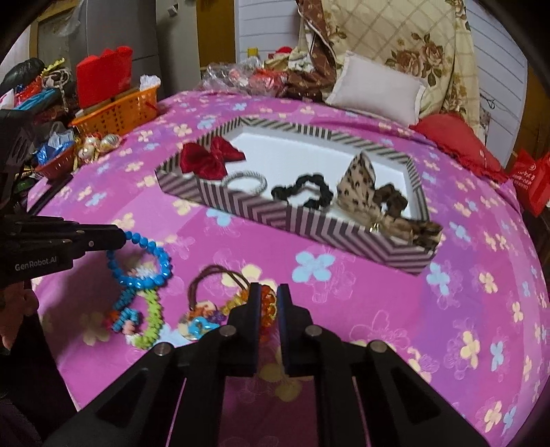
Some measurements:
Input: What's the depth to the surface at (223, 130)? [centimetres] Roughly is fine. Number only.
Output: 34
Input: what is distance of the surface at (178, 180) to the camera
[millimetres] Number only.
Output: 224
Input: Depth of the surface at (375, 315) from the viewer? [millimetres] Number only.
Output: 148
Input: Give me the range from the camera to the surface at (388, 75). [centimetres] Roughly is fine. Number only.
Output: 62
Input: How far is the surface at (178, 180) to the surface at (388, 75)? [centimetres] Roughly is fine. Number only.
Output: 101
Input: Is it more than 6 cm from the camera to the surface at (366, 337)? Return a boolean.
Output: true
